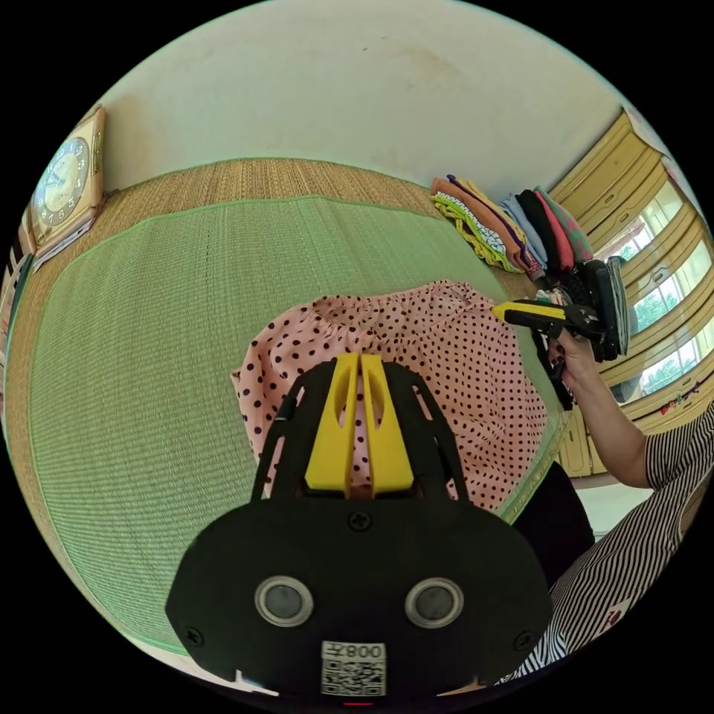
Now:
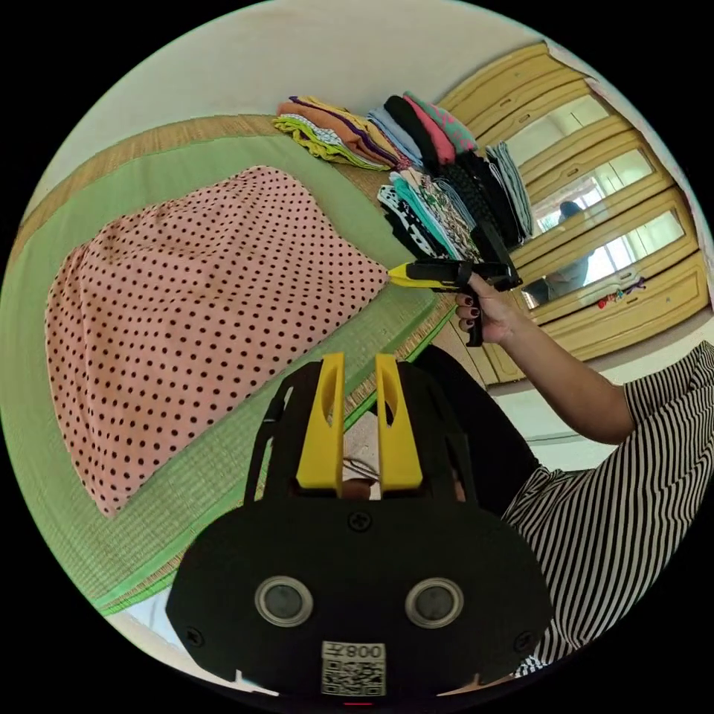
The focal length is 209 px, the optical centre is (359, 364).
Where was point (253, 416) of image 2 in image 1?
hidden
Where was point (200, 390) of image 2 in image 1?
hidden
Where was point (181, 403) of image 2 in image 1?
hidden
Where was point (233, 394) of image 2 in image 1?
hidden
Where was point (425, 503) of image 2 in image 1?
on the gripper
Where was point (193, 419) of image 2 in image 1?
hidden
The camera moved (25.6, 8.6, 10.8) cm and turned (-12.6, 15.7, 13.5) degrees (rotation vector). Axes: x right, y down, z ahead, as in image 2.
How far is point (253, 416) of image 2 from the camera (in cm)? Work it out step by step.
Same point in image 1: hidden, so can't triangulate
Depth ≈ 22.3 cm
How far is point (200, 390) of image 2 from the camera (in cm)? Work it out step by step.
Same point in image 1: hidden, so can't triangulate
Depth ≈ 19.2 cm
